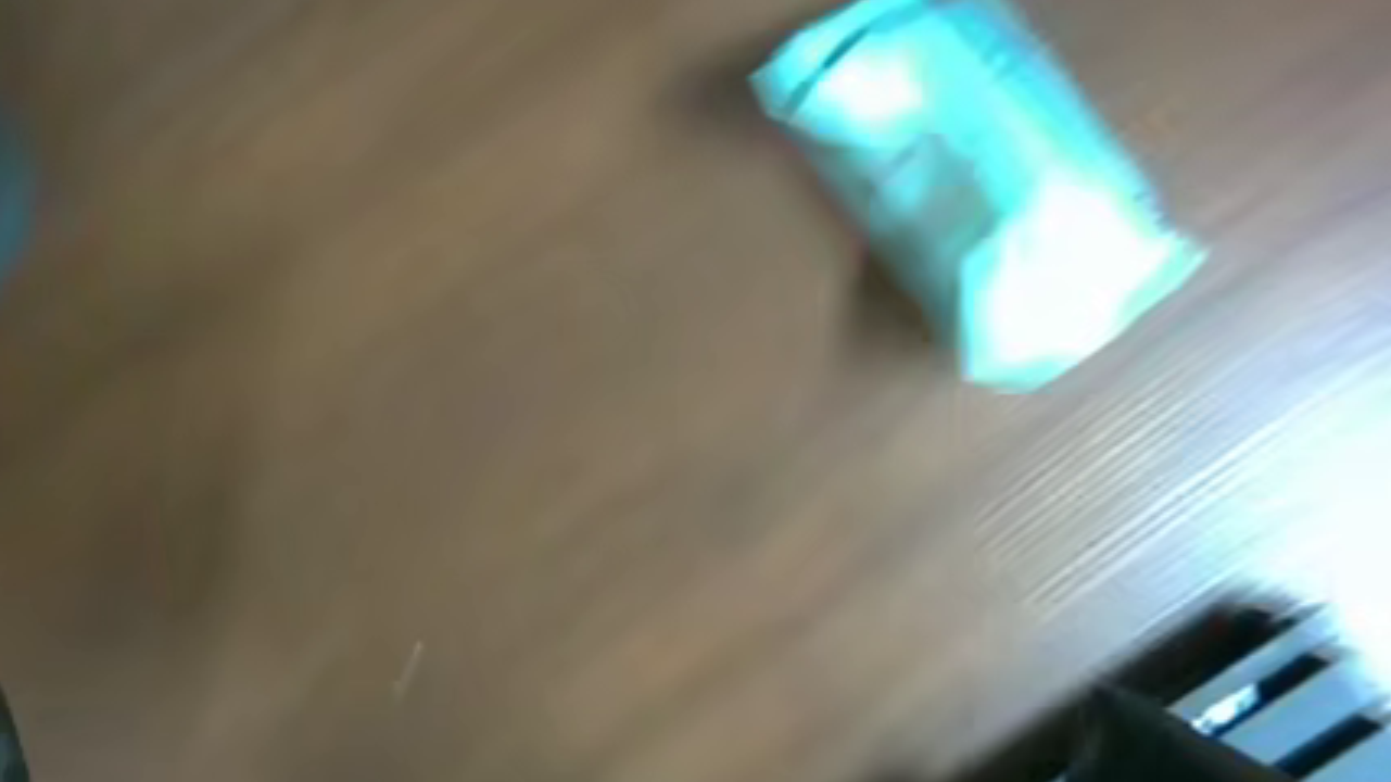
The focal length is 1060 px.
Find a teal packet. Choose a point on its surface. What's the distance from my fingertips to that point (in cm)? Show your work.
Where the fingertips would meet: at (545, 741), depth ≈ 9.5 cm
Teal packet: at (982, 174), depth ≈ 28.7 cm
Ahead = object depth - fingertip depth = 28.7 - 9.5 = 19.2 cm
Right of the fingertips ≈ 11.8 cm
Down from the fingertips ≈ -8.3 cm
Straight-line distance = sqrt(ahead^2 + right^2 + down^2) = sqrt(19.2^2 + 11.8^2 + (-8.3)^2) = 24.0 cm
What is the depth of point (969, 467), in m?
0.317
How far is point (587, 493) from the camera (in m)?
0.336
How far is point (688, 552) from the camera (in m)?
0.329
